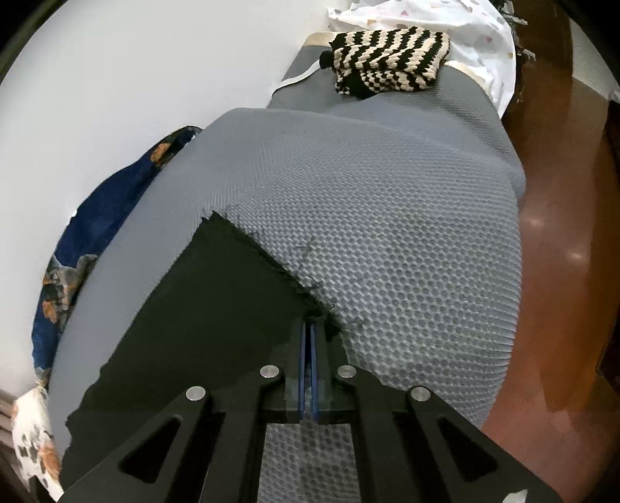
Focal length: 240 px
- what depth is the pants at (217, 289) at
(Unit: centimetres) Leave out the unit.
= 18.6
- Could you figure out which of the spot at (176, 165) and the spot at (124, 259) is farther away?
= spot at (176, 165)
- Need depth of the spot at (363, 339) from the camera. (Unit: centimetres) Leave out the unit.
= 13.1
- how about the spot at (272, 158), is it farther than 49 cm from the camera
(yes/no)
= No
- How far off is the pants at (217, 289) from the spot at (327, 129), in centimetres? Leave out the unit.
= 21.2
- How far apart are the spot at (176, 165) and the spot at (363, 339) in real space, point to point, in centimetres? Leave out the unit.
= 48.1
- If I drew a straight line from the spot at (272, 158) to the spot at (488, 198), how long would it be, in centimetres? Leave out the unit.
= 22.9
